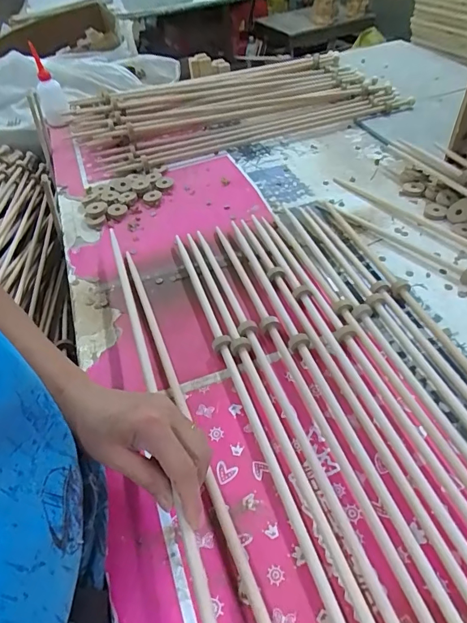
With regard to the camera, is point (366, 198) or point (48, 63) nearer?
point (366, 198)

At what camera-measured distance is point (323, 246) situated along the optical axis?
2.081 feet

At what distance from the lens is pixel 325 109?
91.3cm

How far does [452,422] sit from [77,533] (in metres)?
0.36

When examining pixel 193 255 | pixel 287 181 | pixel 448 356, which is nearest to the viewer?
pixel 448 356

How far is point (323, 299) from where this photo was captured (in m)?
0.54

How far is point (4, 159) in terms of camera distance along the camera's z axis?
104.5cm

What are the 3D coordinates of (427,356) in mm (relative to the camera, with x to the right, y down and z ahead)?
(225, 52, 477)

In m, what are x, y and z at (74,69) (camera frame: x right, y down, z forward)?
(-0.442, -0.676, 1.147)

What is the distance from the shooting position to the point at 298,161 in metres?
0.85

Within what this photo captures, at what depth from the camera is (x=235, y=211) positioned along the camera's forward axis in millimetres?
712

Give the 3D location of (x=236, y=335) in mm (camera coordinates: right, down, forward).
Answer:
(4, 30, 507)

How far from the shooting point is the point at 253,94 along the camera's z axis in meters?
1.01

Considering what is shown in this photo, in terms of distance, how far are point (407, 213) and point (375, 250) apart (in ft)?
0.39

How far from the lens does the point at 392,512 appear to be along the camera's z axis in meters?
0.37

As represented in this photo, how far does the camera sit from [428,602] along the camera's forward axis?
321mm

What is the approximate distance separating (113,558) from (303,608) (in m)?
0.16

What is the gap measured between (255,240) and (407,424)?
35.3cm

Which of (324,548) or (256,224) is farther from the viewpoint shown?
(256,224)

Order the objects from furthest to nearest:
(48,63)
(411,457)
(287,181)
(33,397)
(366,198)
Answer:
(48,63) → (287,181) → (366,198) → (411,457) → (33,397)

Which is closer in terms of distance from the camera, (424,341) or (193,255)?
(424,341)

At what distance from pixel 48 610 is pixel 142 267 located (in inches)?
18.41

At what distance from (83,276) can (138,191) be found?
0.736 ft
